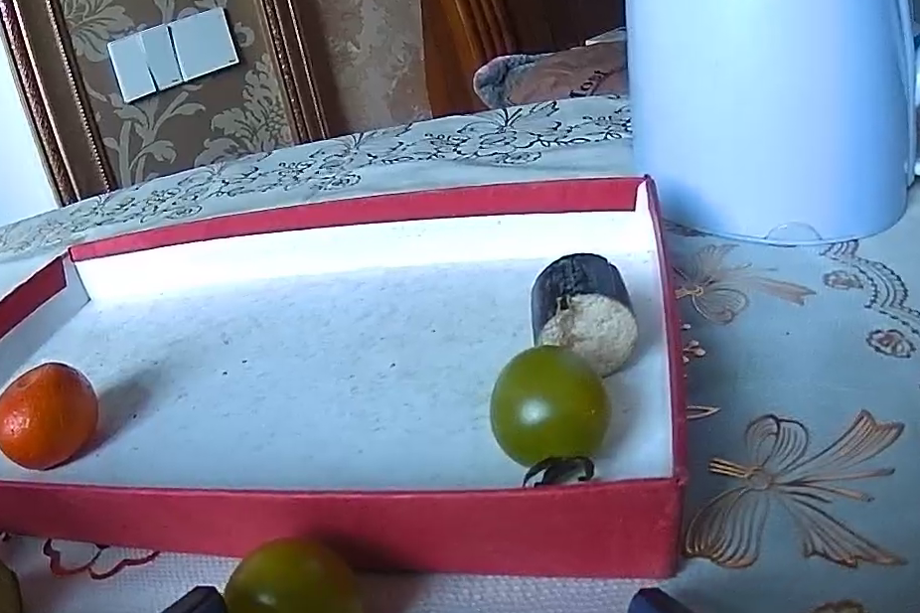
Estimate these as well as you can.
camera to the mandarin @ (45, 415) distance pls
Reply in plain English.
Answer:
0.25 meters.
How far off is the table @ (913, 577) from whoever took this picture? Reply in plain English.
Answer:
I'd say 0.15 meters.
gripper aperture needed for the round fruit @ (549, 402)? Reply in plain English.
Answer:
Maybe 0.03 meters.
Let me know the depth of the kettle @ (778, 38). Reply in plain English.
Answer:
Depth: 0.26 meters.
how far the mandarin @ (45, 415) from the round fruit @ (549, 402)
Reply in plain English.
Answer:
Somewhere around 0.18 meters.
